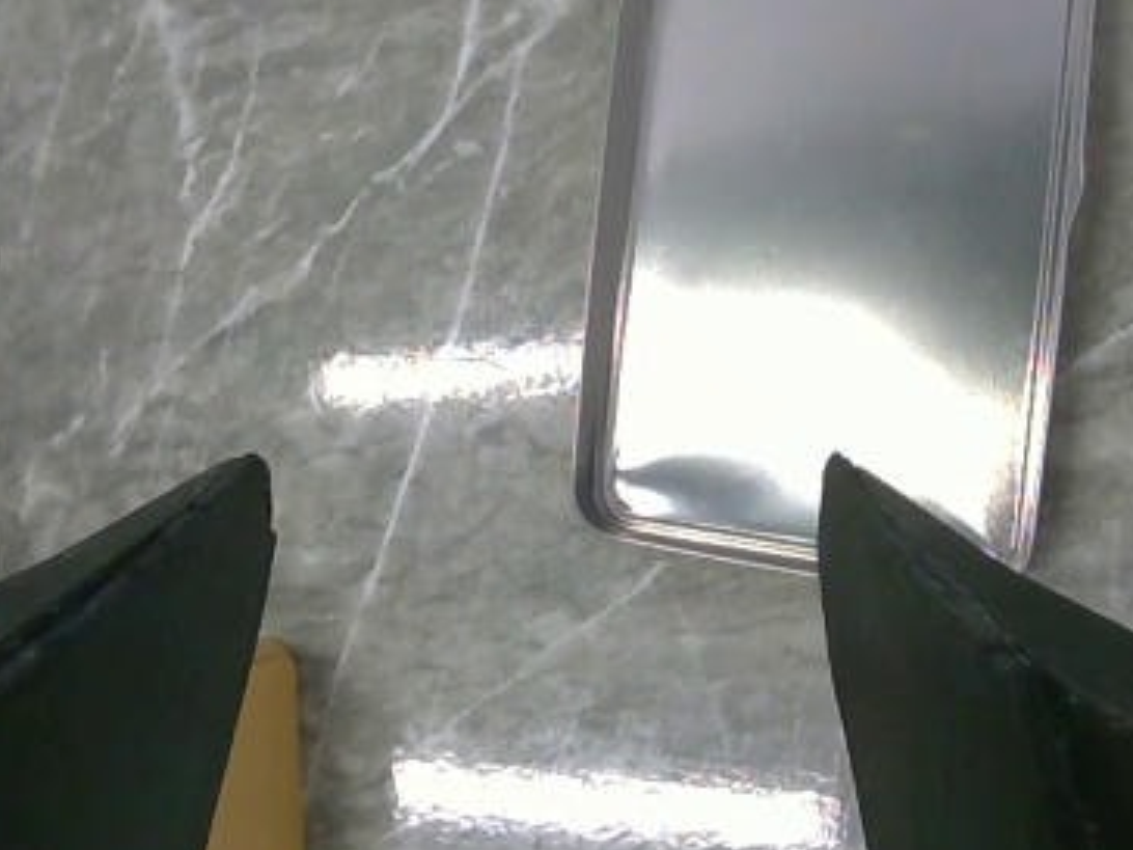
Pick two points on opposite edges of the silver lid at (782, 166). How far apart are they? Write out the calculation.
Physical span ≈ 12.5 cm
Edges: (604, 147), (1078, 200)
Apparent span = √((1078 − 604)² + (200 − 147)²) = 477 px
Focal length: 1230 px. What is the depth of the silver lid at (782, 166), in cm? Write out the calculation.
Depth = focal length × physical span ÷ apparent span = 1230 × 12.5 ÷ 477 = 32.2 cm
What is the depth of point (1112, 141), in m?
0.291
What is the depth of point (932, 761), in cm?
9.8
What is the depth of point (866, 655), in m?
0.120
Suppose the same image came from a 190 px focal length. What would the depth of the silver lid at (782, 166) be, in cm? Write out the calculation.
Depth = focal length × physical span ÷ apparent span = 190 × 12.5 ÷ 477 = 5.0 cm
